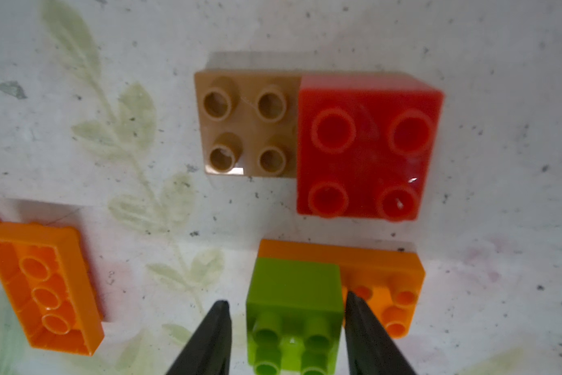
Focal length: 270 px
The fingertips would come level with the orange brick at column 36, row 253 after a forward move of 2.0cm.
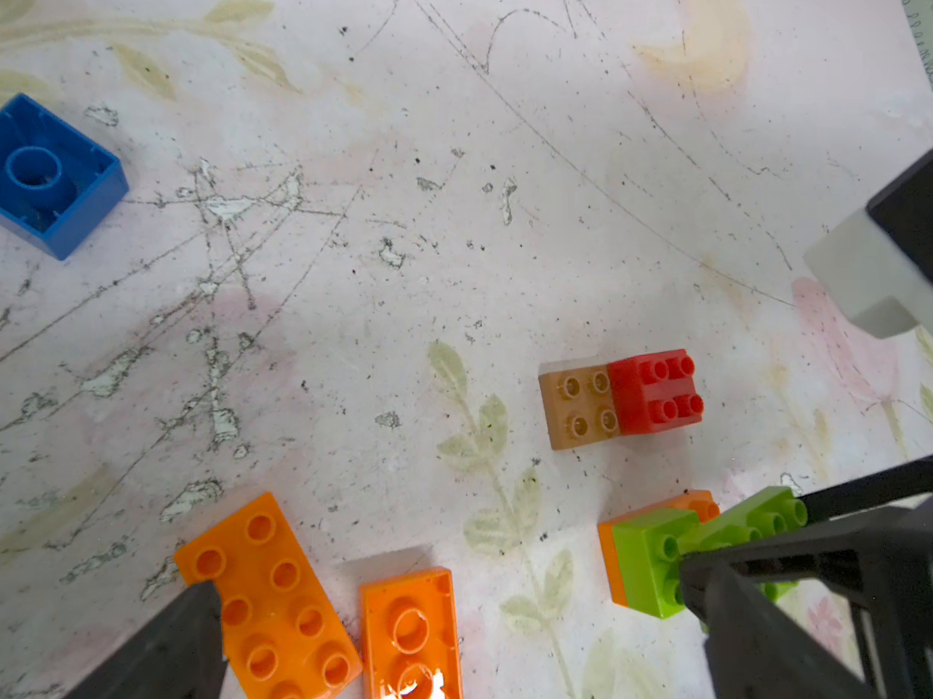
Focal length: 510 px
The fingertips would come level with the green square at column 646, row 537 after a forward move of 8.3cm.
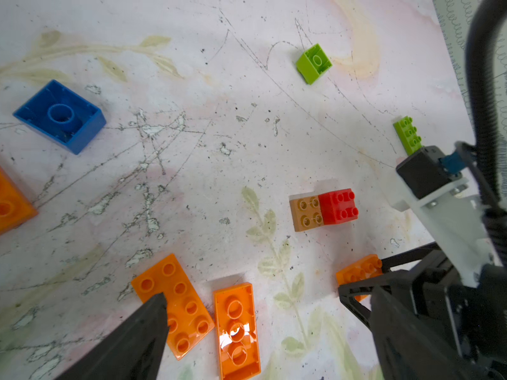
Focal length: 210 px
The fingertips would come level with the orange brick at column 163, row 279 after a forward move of 4.8cm.
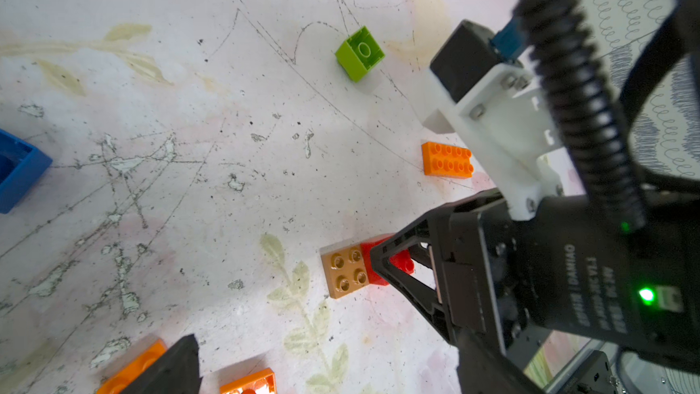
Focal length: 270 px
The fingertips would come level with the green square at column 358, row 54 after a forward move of 20.8cm.
